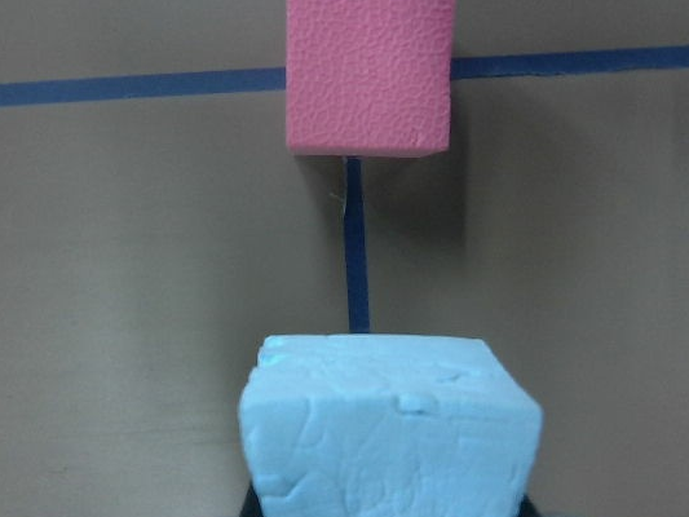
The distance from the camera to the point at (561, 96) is 28 cm.
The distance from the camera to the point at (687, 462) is 32 cm.
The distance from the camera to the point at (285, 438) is 12 cm.
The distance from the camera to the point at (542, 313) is 30 cm.
